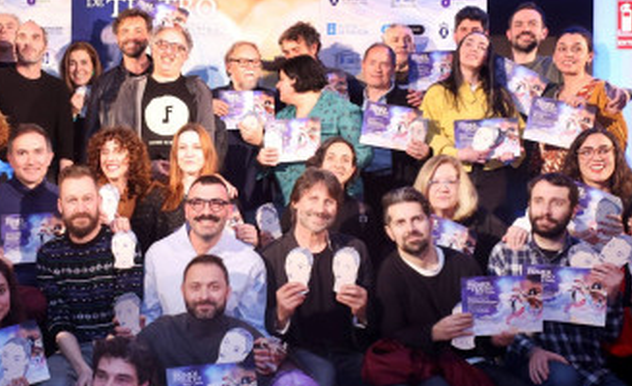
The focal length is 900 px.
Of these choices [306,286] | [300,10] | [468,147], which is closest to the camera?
[306,286]

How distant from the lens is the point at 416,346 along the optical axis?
3777 mm

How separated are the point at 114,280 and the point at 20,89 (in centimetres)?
176

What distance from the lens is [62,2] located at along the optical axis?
6212 millimetres

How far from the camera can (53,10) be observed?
621cm

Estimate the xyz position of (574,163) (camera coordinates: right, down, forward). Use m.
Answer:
(1.20, -0.14, 4.52)

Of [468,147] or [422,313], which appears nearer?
[422,313]

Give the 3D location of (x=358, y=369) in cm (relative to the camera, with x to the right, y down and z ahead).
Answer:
(17, 73, 378)

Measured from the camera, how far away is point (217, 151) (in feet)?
15.4

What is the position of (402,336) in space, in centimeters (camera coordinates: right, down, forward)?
(35, 59, 378)

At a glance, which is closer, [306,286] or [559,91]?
[306,286]

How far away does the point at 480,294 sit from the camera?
3790 mm

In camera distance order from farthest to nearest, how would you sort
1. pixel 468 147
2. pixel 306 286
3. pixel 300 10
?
pixel 300 10, pixel 468 147, pixel 306 286

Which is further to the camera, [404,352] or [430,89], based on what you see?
[430,89]

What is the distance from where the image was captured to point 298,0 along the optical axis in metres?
6.49

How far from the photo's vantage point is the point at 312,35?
5.32 metres

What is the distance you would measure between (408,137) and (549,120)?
68 cm

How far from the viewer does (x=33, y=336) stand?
3.25 m

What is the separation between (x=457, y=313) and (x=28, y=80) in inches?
109

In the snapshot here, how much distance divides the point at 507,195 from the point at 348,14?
216 cm

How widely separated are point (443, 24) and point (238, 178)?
2.27m

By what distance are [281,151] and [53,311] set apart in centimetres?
145

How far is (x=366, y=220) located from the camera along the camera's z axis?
14.8 feet
